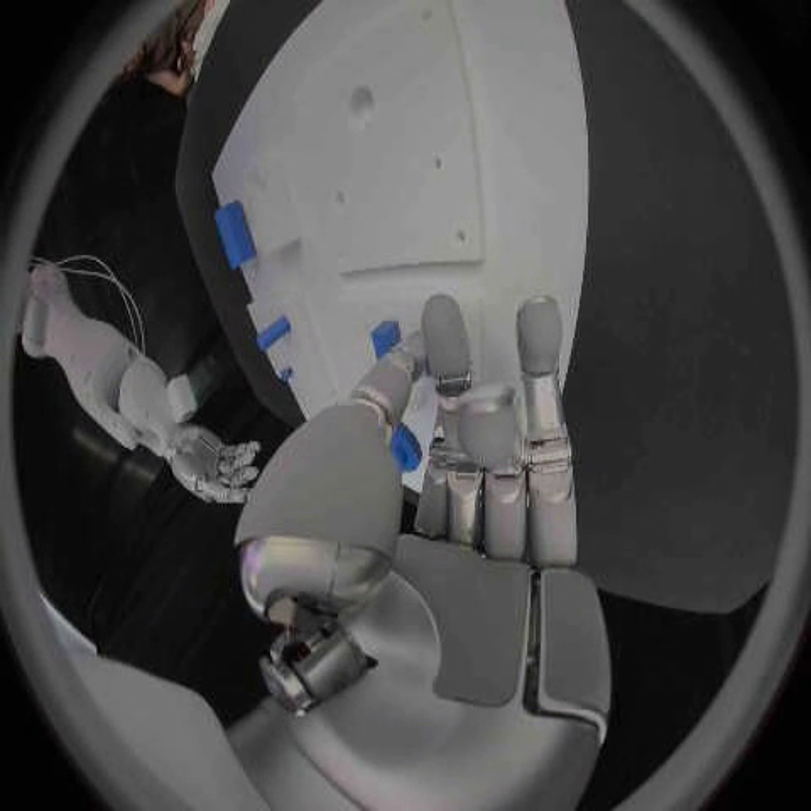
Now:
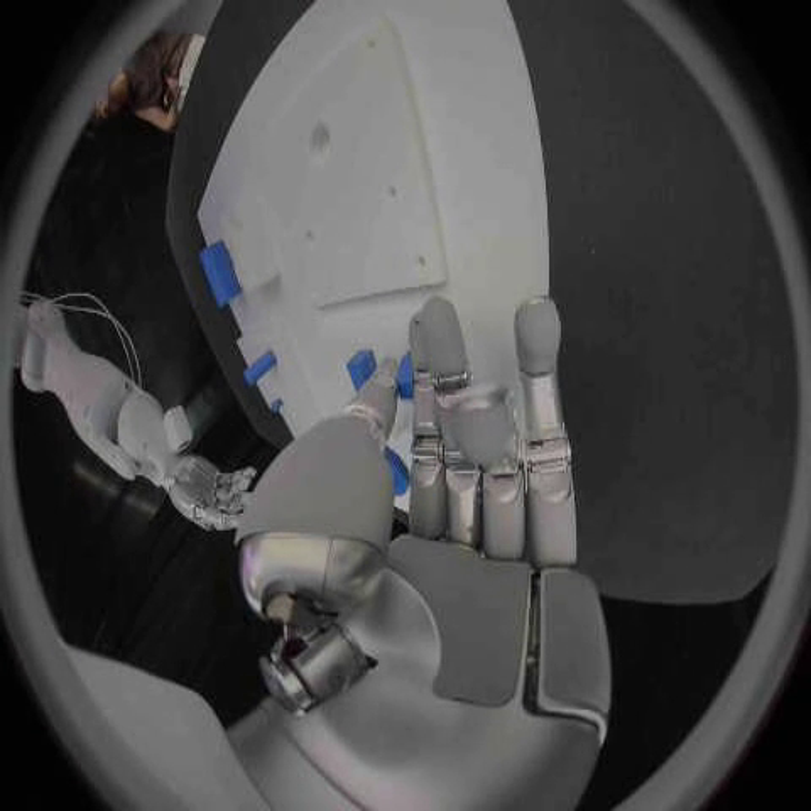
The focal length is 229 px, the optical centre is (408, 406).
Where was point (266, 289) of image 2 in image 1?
[284, 253]
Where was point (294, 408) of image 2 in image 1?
[306, 379]
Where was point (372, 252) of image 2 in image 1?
[409, 222]
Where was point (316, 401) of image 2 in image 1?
[330, 371]
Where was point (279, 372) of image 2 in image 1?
[292, 339]
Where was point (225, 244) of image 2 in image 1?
[242, 204]
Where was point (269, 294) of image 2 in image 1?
[288, 258]
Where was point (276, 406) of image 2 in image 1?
[285, 375]
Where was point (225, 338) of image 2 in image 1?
[234, 303]
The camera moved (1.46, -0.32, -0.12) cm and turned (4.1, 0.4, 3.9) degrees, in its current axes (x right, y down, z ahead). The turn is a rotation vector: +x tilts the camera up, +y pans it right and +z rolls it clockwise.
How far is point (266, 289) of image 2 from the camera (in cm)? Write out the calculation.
Same point in image 1: (284, 253)
Lens distortion: too large to triangulate
Depth ~ 20.0 cm
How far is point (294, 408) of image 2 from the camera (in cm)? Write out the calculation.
Same point in image 1: (306, 379)
Lens distortion: too large to triangulate
Depth ~ 29.0 cm
